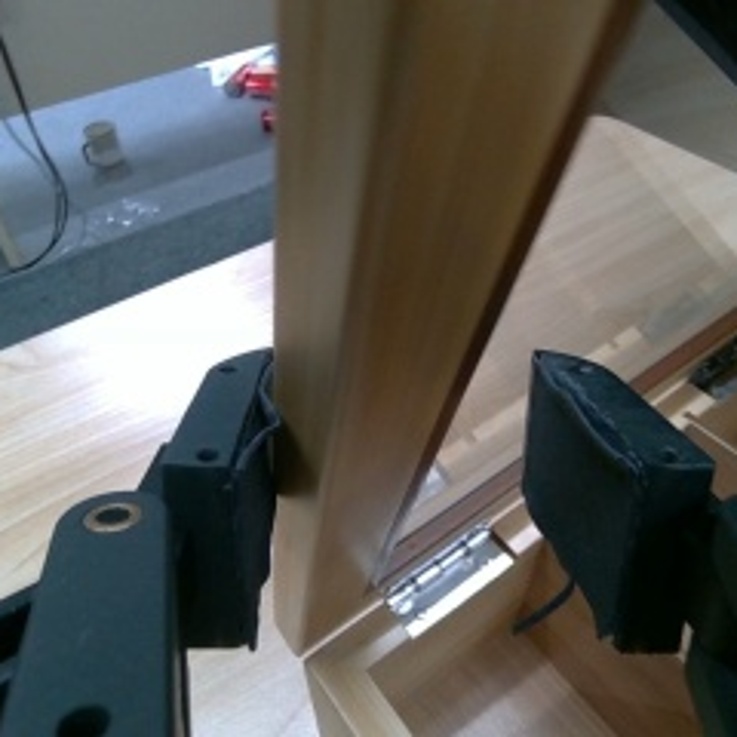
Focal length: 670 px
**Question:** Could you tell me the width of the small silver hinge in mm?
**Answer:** 13mm

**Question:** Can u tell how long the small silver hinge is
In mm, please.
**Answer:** 35mm

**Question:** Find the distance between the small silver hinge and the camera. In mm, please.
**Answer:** 191mm

